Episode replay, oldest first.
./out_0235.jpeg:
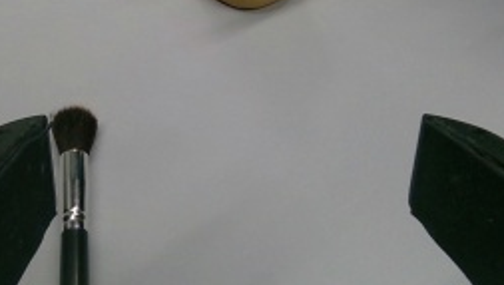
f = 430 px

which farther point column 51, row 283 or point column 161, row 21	point column 161, row 21
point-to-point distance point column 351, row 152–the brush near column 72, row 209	155 millimeters
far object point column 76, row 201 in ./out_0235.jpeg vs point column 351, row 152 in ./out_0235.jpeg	point column 351, row 152 in ./out_0235.jpeg
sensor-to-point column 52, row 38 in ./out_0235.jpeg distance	290 millimeters
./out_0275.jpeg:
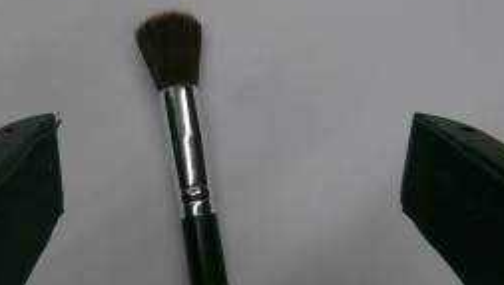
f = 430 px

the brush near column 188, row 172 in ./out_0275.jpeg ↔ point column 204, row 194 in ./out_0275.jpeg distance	9 millimeters
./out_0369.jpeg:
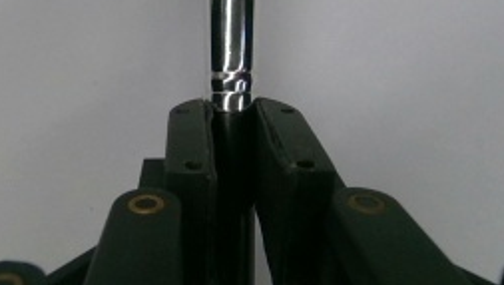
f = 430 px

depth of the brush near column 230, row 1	87 millimeters
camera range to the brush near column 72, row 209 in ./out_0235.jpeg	192 millimeters
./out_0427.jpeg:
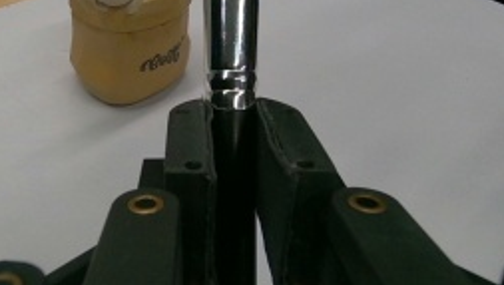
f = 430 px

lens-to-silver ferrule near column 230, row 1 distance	87 millimeters
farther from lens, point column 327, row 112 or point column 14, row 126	point column 327, row 112
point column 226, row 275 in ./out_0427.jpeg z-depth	87 millimeters
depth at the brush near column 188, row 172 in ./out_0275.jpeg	146 millimeters
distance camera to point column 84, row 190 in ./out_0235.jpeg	203 millimeters
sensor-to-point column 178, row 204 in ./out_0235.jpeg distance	215 millimeters
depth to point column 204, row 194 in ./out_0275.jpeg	146 millimeters
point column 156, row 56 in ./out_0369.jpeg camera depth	140 millimeters
